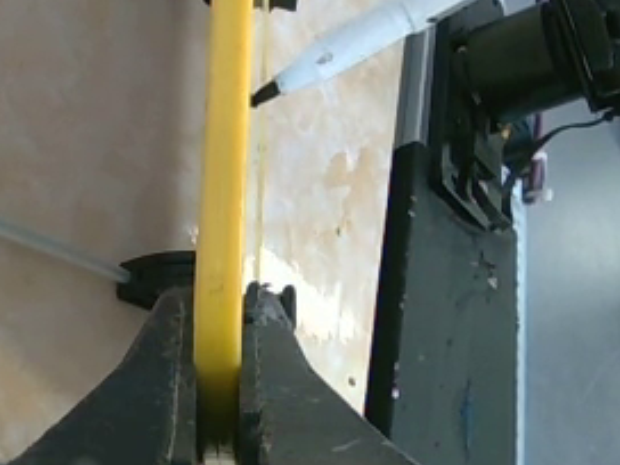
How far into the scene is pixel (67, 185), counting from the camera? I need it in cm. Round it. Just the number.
29
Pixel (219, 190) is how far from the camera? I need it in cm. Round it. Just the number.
11
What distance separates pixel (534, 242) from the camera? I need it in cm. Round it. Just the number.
60
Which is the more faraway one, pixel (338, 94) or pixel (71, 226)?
pixel (338, 94)
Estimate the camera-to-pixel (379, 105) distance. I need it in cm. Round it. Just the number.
48
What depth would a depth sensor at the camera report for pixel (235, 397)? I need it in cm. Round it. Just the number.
10
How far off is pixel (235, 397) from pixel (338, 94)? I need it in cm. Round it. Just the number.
36
